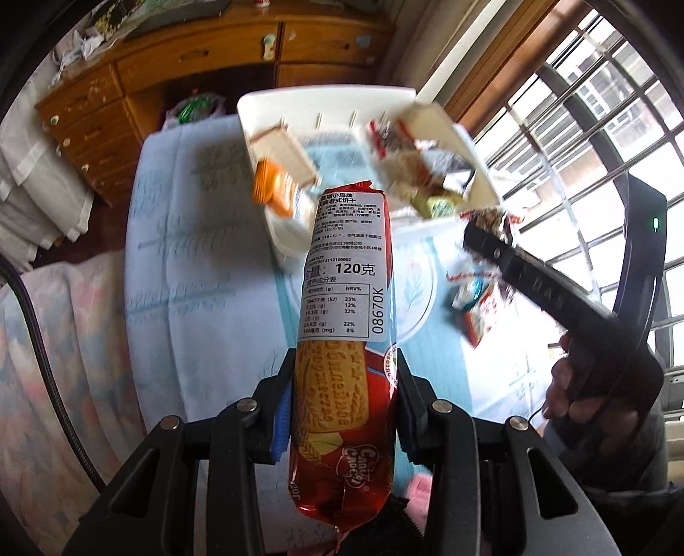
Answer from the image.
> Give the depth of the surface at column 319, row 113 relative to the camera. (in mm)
About 339 millimeters.
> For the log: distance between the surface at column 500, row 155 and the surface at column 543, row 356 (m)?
Estimated: 0.60 meters.
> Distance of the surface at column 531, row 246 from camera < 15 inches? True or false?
false
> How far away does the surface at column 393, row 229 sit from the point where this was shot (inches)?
About 10 inches.
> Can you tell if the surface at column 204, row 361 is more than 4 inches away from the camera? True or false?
true
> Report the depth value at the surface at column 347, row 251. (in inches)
Somewhere near 4 inches.
